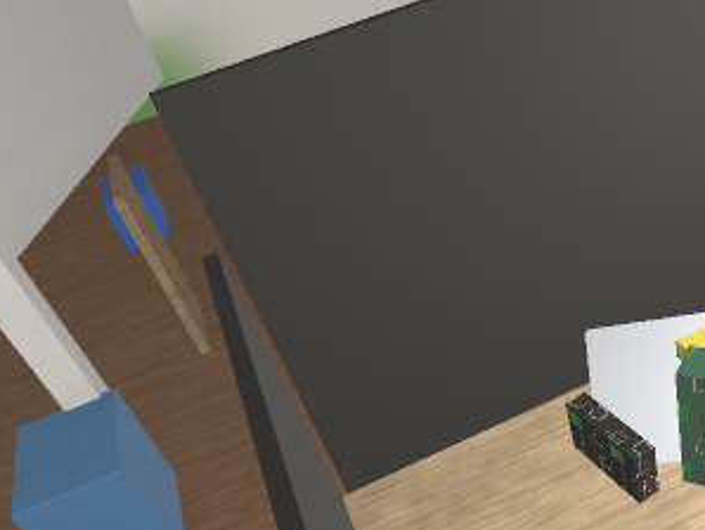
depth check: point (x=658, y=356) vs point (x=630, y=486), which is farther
The farther one is point (x=658, y=356).
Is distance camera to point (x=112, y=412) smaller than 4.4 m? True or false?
true
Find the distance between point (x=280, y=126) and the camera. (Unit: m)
Around 1.35 m.
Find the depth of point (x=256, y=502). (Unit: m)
Depth: 2.26 m.
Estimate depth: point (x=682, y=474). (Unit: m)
1.05 m or so.
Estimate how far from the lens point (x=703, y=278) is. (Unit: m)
It's roughly 1.73 m from the lens.
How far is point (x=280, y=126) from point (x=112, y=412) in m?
Straight line: 1.16 m.
